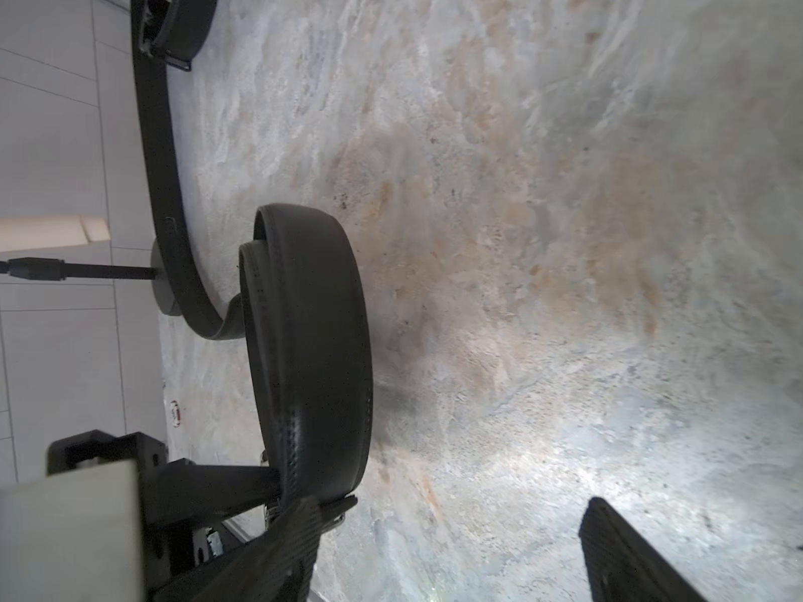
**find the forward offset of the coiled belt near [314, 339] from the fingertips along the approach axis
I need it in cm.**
6.6cm

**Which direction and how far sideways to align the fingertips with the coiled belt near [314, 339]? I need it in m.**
left 0.060m

